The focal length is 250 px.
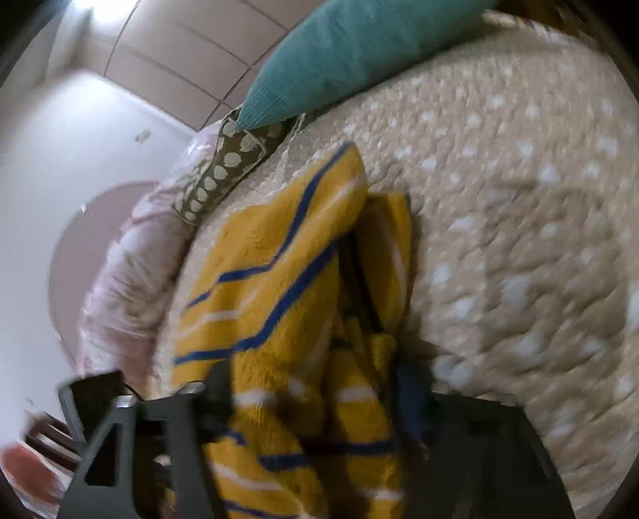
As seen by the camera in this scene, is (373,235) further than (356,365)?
Yes

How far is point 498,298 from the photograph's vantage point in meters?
0.084

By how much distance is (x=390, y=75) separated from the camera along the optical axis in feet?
0.720

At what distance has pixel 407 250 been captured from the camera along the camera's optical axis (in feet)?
0.410

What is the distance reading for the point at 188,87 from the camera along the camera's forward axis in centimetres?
141.9

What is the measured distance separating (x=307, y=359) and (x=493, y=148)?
160mm

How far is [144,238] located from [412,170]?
0.678 m

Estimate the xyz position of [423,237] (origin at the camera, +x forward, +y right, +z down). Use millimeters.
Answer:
(128, 61, -21)

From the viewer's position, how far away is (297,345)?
88 mm

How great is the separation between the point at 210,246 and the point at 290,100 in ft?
1.051

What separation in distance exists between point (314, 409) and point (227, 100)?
228.8 centimetres

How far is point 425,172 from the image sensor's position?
145mm

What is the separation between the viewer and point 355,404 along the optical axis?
8.5cm

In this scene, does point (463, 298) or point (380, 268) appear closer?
point (463, 298)

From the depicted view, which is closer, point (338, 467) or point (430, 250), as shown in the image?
point (338, 467)

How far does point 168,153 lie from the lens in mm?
1598

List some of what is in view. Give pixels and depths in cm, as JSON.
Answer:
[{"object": "pink floral duvet", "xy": [127, 272], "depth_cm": 51.6}, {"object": "garment", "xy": [279, 279], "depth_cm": 10.3}]

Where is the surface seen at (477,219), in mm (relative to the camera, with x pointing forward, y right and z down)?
(106, 85, -29)
